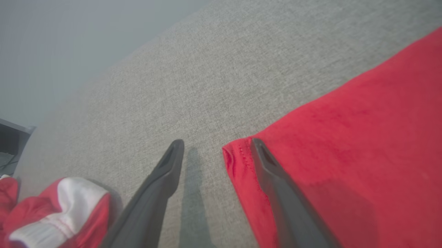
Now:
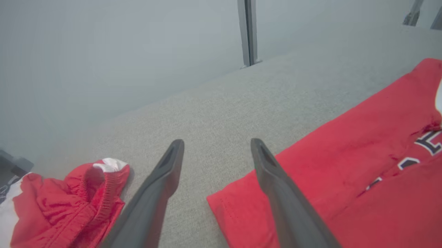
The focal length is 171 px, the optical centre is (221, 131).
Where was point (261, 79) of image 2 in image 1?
out of view
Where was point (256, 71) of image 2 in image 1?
out of view
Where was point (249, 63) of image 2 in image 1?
out of view
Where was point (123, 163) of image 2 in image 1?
[95, 198]
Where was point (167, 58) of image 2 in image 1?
out of view
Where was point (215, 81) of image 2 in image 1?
out of view
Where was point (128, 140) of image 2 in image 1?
[111, 122]
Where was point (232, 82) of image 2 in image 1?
out of view
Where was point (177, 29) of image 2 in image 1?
out of view
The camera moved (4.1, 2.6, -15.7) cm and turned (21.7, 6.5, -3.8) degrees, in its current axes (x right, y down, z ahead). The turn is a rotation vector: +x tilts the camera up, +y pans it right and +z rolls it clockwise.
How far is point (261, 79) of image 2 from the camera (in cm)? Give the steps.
In image 1: out of view, so can't triangulate
Depth by eye: about 34.8 cm
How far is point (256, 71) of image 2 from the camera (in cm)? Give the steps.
In image 1: out of view, so can't triangulate
Depth by eye: about 38.3 cm
